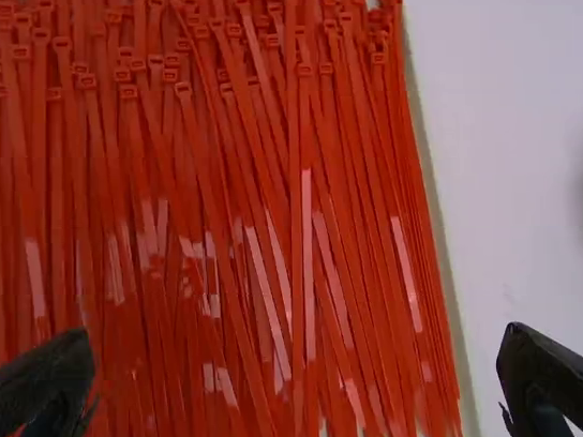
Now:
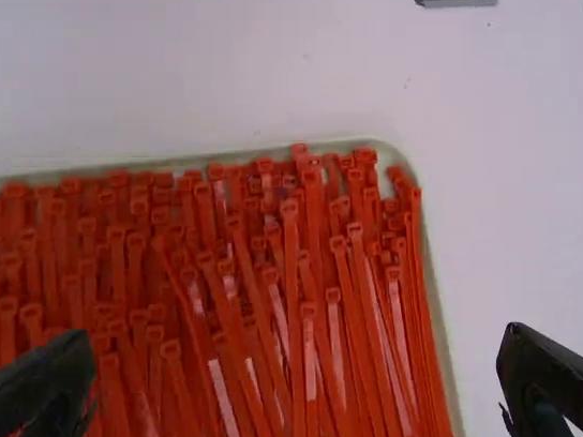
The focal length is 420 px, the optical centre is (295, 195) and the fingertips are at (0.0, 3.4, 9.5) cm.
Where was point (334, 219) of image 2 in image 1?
[328, 8]
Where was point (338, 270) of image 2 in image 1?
[330, 48]
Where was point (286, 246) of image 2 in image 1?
[287, 19]
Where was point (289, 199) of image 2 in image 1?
out of view
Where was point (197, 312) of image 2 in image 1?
[208, 66]
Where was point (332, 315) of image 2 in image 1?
[325, 84]
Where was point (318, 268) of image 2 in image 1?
[314, 44]
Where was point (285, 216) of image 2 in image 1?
out of view
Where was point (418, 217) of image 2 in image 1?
[400, 23]
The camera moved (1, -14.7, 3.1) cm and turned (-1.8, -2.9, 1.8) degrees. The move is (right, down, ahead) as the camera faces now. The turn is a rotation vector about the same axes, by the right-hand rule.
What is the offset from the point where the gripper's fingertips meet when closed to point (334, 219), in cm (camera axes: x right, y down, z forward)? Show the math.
Match in image 1: (328, 8)
Lens distortion: small
With the camera's turn undone = (328, 8) rotated by (1.8, 2.9, -1.8) degrees = (344, -10)
Shift in y = -10 - 219 = -229 px
Pixels from centre = -10 - 195 = -205 px
Depth = (focal length · move down - pixels from centre · move ahead) / shift = (420 · (-14.7) - (-205) · 3.1) / (-229) = (-6174 - (-635.5)) / (-229) = -5538.5 / (-229) = 24.2 cm
Right of the camera = (x - centre x) · depth / focal length = (334 - 295) · 24.2 / 420 = 2.2 cm
Down from the camera = (y - centre y) · depth / focal length = (219 - 195) · 24.2 / 420 = 1.4 cm
Offset = (right, down, depth) - fingertips = (2.2, 1.4, 24.2) - (0.0, 3.4, 9.5) = (2.2, -2.0, 14.7) cm
Between the fingers? no
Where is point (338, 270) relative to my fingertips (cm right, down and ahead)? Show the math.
Match in image 1: (330, 48)
Lens distortion: small
With the camera's turn undone = (330, 48) rotated by (1.8, 2.9, -1.8) degrees = (347, 31)
Shift in y = 31 - 270 = -239 px
Pixels from centre = 31 - 195 = -164 px
Depth = (focal length · move down - pixels from centre · move ahead) / shift = (420 · (-14.7) - (-164) · 3.1) / (-239) = (-6174 - (-508.4)) / (-239) = -5665.6 / (-239) = 23.7 cm
Right of the camera = (x - centre x) · depth / focal length = (338 - 295) · 23.7 / 420 = 2.4 cm
Down from the camera = (y - centre y) · depth / focal length = (270 - 195) · 23.7 / 420 = 4.2 cm
Offset = (right, down, depth) - fingertips = (2.4, 4.2, 23.7) - (0.0, 3.4, 9.5) = (2.4, 0.8, 14.2) cm
Between the fingers? no
